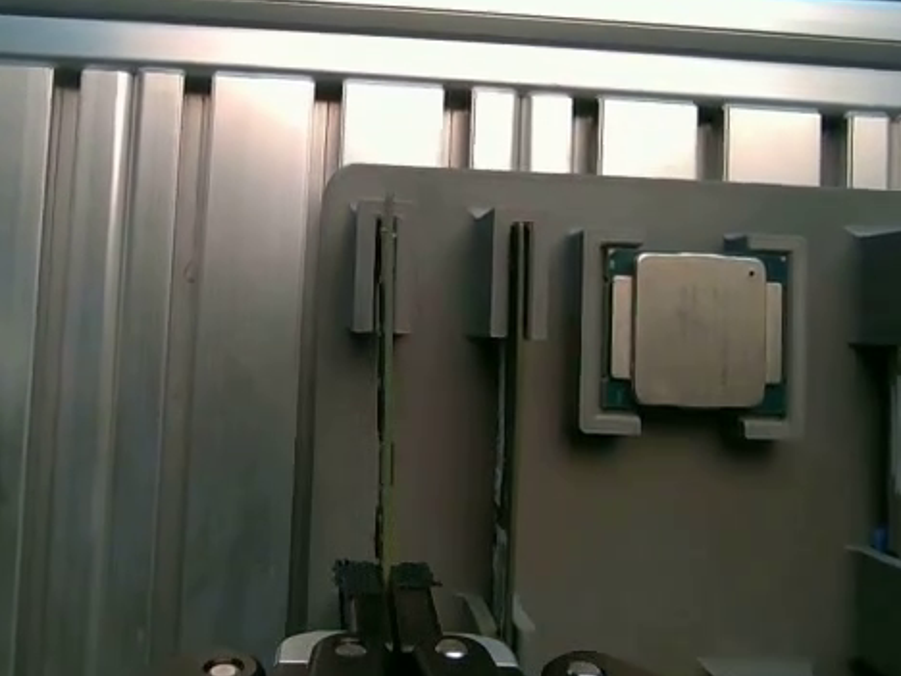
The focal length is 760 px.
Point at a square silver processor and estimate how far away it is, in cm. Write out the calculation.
Position in the image: (699, 303)
Edges: (699, 255), (699, 407)
Size in pixels = 407 - 255 = 152 px
Physical size ≈ 4.2 cm
Distance from the camera = focal length · physical size / size in pixels = 760 · 4.2 / 152 = 21.0 cm
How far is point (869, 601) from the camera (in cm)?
21.6
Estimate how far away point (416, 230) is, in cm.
22.4
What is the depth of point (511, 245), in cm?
20.1
